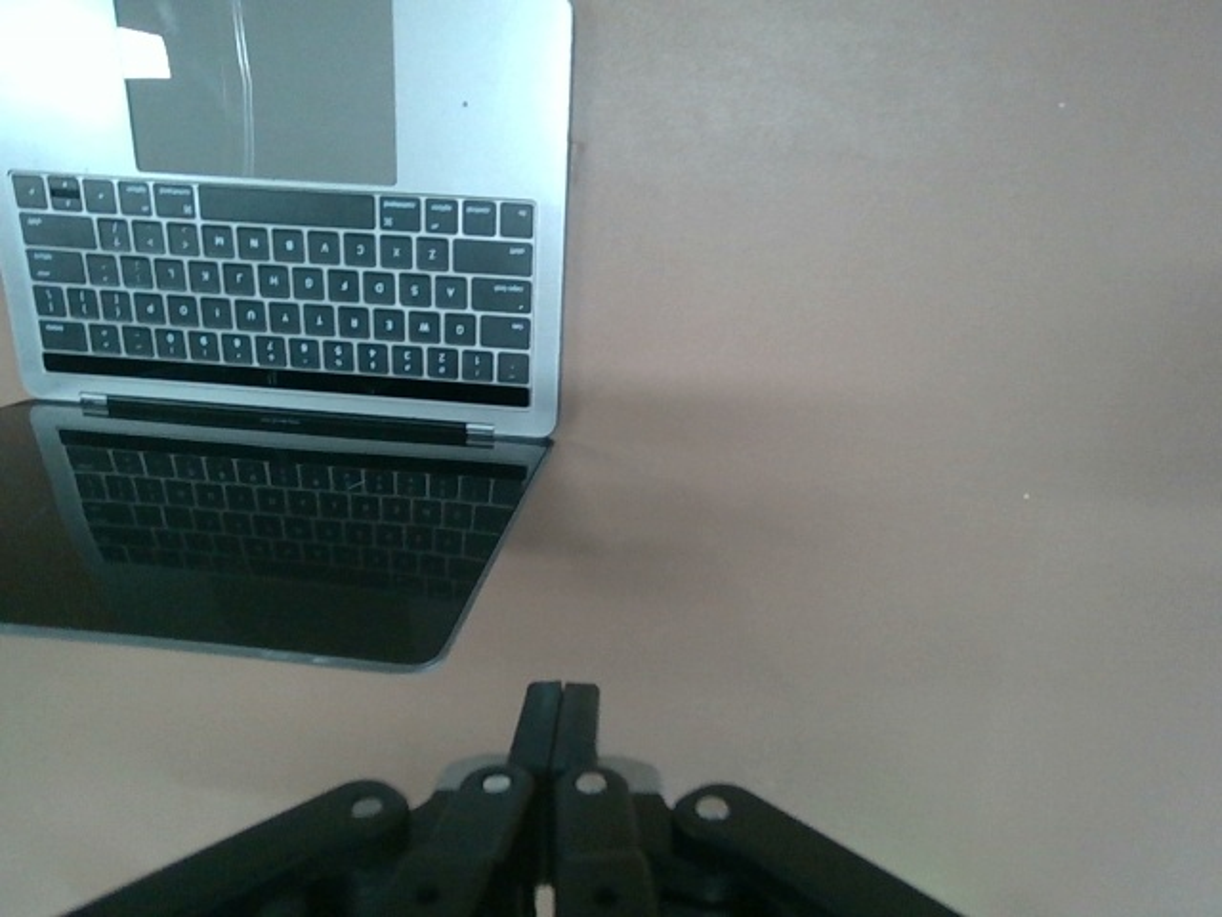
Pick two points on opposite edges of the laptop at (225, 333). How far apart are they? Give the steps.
Physical span ≈ 30.3 cm
Endpoints: (14, 333), (560, 333)
Apparent span = 560 - 14 = 546 px
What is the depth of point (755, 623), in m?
0.424
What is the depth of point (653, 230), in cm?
36.5
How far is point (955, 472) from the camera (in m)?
0.390
